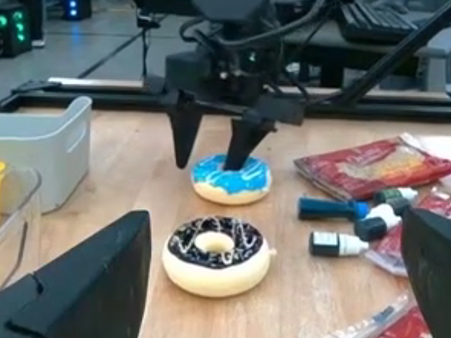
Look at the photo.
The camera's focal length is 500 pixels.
Starting from the middle of the photo, should the arm slide left or right to touch the pale grey bin @ [46, 150]?
=> left
Would shoving the pale grey bin @ [46, 150] rightward bring it closer to the middle of the picture?
=> yes
